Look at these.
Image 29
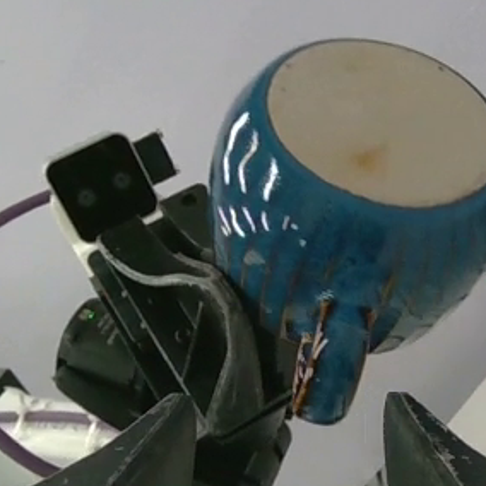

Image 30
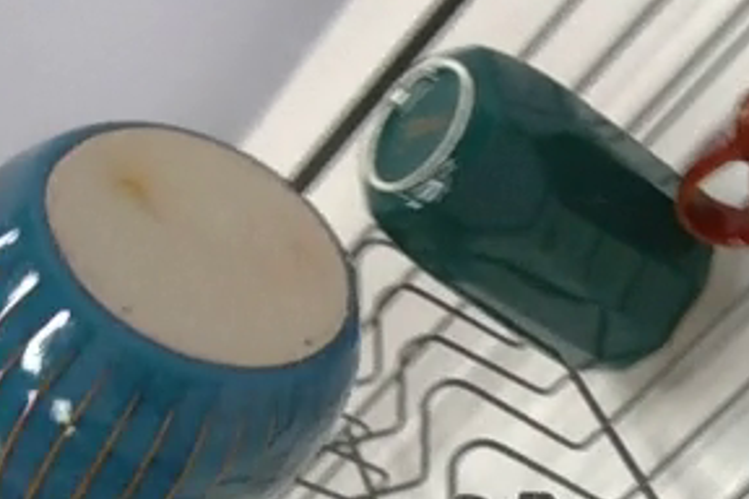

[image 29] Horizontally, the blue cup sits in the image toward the right.
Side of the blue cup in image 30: left.
